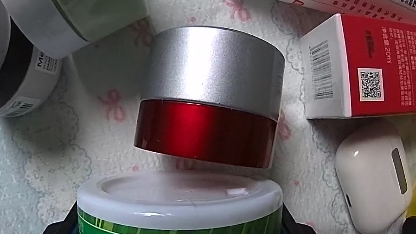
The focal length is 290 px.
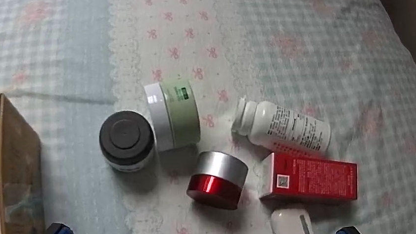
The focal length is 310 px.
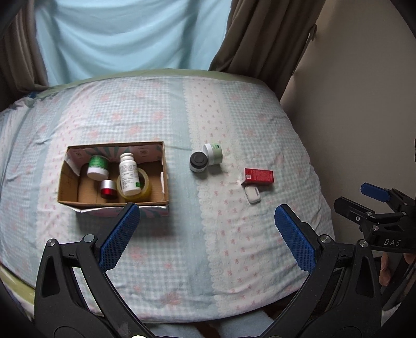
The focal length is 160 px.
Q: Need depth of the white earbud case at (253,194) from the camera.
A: 477 millimeters
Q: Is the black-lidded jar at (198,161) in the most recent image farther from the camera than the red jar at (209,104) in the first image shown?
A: yes
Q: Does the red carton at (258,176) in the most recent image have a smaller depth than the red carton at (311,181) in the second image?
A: no
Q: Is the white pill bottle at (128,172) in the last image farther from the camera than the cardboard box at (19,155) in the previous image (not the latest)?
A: yes
